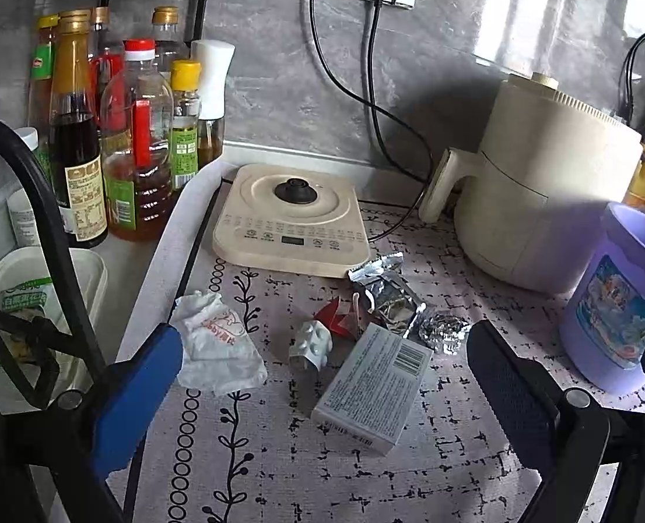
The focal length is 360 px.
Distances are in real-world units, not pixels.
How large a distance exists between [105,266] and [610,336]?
1.674 feet

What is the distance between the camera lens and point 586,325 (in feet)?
1.009

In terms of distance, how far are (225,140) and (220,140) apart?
60 mm

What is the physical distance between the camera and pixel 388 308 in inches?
13.38

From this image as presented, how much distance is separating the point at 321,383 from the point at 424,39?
1.550 feet

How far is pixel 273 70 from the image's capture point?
45.6 cm

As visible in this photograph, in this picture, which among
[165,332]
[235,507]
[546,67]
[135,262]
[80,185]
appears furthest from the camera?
[546,67]

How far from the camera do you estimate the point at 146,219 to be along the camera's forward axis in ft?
1.178

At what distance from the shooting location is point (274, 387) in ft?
0.885

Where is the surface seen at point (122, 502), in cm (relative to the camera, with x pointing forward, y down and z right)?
(16.3, 15.8, -12.5)

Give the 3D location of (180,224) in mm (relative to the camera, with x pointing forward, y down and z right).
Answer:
(373, -39, -157)

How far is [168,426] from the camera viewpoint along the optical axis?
220mm

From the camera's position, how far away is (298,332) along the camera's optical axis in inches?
11.84

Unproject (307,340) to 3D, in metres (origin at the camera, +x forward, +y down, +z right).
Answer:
(0.284, 0.064, -0.012)

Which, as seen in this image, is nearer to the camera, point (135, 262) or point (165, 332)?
point (165, 332)

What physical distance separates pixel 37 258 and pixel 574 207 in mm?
599

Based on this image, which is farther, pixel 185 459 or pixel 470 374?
pixel 470 374

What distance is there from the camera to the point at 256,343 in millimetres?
302

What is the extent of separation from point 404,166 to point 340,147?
110 mm

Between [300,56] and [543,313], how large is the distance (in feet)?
1.593

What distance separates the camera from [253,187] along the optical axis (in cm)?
46.5

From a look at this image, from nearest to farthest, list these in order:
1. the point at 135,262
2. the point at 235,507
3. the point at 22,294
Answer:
1. the point at 235,507
2. the point at 22,294
3. the point at 135,262
